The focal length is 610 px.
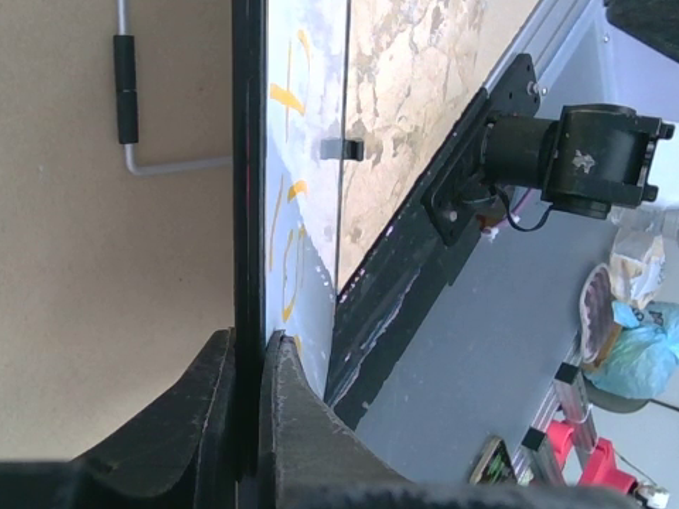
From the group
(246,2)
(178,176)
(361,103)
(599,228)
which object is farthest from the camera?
(599,228)

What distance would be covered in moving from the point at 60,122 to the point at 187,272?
117mm

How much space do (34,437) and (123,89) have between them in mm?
186

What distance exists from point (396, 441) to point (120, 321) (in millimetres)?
349

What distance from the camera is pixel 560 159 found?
502mm

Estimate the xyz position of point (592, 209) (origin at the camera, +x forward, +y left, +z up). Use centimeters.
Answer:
(50.1, -19.9, 3.6)

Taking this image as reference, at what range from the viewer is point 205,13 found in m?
0.323

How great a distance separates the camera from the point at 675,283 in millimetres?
2709

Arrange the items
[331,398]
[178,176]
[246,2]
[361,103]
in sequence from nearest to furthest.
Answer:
[246,2] < [178,176] < [361,103] < [331,398]

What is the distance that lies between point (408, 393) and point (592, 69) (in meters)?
0.454

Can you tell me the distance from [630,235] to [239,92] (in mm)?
977

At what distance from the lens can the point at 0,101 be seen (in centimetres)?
25.3

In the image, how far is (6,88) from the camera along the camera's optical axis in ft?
0.831

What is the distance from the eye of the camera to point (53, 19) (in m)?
0.262

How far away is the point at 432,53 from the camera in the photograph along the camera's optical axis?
49.6cm

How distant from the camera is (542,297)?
80.5cm

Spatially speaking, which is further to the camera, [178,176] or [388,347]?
[388,347]

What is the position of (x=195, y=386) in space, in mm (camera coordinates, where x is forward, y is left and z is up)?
(103, 25, -23)

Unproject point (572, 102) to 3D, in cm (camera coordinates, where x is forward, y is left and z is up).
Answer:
(72.7, -26.8, 17.7)

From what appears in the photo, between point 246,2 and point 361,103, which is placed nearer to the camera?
point 246,2

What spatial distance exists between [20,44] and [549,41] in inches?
21.60

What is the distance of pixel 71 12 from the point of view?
0.875 feet

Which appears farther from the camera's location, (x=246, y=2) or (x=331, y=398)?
(x=331, y=398)
